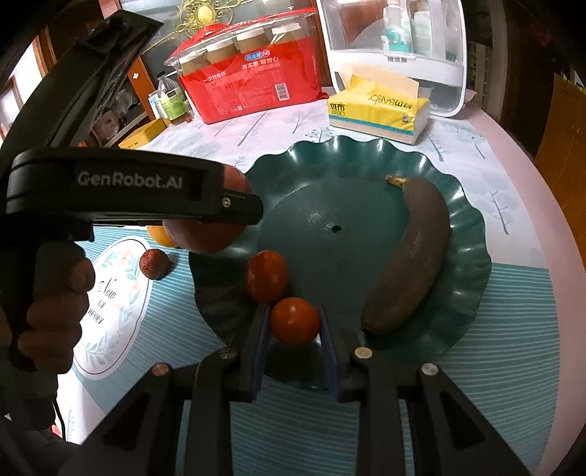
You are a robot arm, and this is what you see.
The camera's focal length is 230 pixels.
Prompt: I'm wondering how far the small tomato near 295,321 is from the dark banana near 410,256. Use cm. Roughly is fine. Tell me briefly.
Response: Estimated: 8 cm.

Prompt: The green plate near 473,234 from the point at 324,177, distance in cm? Roughly is fine. Tell me briefly.
Response: I get 15 cm.

Prompt: Depth estimate for the point at 324,177, please. Use cm. Roughly is fine. Tell me briefly.
Response: Estimated at 22 cm.

Prompt: Depth-wise, which is further back, the small tomato near 295,321 or the point at 163,109? Tell me briefly.
Response: It's the point at 163,109.

Prompt: What is the true 3D distance from the point at 163,109 to the point at 457,314 in cm? Roughly is fine. Tell me briefly.
Response: Roughly 83 cm.

